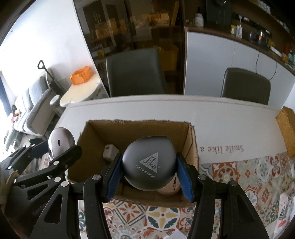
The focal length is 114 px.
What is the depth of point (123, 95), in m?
0.79
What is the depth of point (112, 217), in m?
0.23
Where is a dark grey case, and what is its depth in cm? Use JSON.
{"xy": [147, 162], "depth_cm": 9.6}
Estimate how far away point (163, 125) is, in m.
0.21
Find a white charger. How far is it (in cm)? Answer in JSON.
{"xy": [109, 151], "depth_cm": 29.1}
